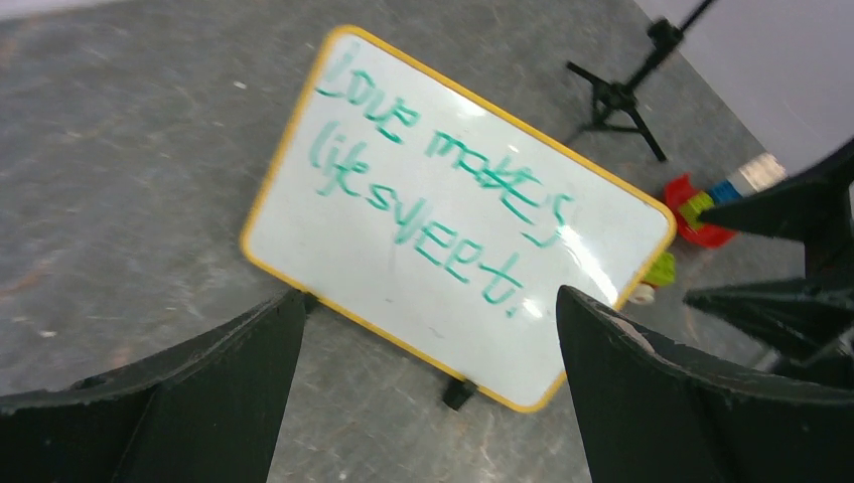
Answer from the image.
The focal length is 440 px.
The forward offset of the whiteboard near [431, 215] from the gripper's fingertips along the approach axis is 155 millimeters.
